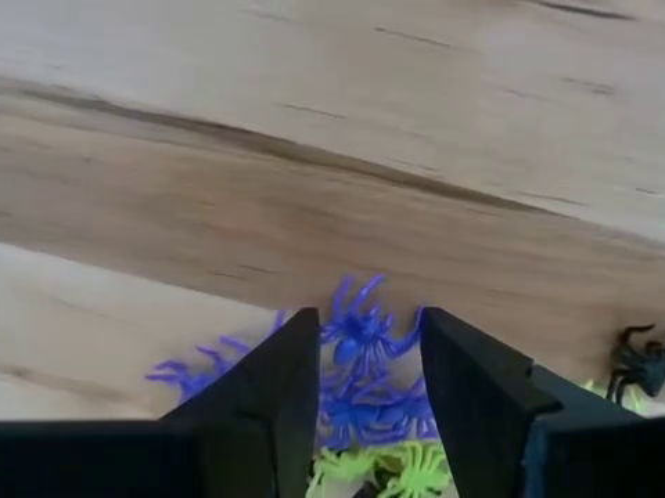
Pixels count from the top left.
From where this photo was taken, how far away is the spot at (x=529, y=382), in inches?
2.7 in
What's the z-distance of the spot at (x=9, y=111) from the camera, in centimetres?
9.4 cm
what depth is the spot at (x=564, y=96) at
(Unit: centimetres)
8.2 cm
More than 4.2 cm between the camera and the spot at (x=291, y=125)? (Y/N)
Y
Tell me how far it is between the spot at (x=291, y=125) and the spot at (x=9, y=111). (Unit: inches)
2.4 in
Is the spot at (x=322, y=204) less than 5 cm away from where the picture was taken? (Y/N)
N
